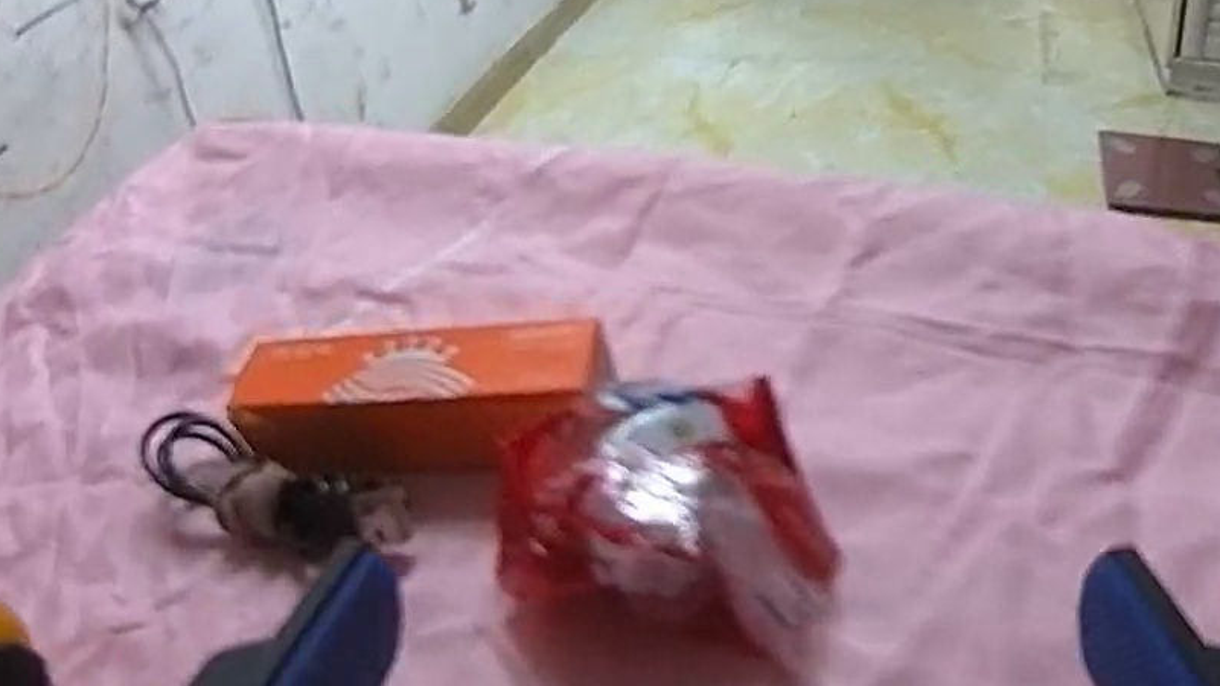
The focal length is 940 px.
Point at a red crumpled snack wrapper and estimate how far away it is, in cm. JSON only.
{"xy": [660, 523], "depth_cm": 15.9}
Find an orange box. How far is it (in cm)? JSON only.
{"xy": [416, 391], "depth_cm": 20.0}
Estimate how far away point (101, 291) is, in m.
0.281
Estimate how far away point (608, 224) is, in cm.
27.5
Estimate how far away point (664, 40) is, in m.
2.222
